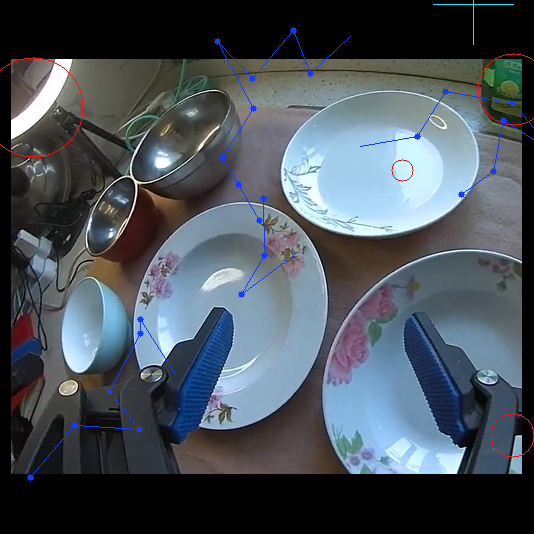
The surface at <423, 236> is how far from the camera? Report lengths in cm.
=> 21.8 cm.
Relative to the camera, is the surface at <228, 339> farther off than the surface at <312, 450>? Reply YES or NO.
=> NO.
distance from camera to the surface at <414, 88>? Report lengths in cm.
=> 32.3 cm, roughly.
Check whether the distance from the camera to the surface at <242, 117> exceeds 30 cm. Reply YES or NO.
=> YES.
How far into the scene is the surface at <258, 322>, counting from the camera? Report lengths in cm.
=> It's about 25.3 cm away.
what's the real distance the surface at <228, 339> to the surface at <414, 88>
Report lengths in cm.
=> roughly 39.8 cm
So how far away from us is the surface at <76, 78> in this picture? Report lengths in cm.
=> Maybe 44.6 cm.
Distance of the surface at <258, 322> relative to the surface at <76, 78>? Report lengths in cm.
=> They're about 60.5 cm apart.
